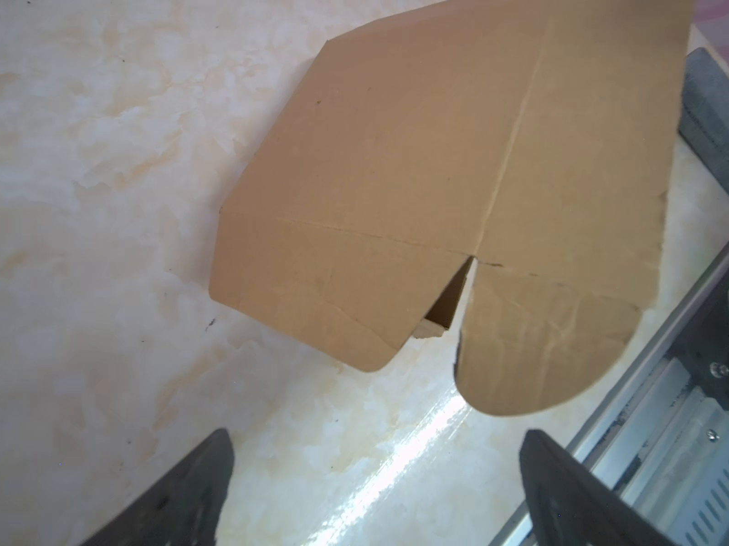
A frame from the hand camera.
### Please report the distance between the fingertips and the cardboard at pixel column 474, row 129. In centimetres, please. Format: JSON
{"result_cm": 11.8}

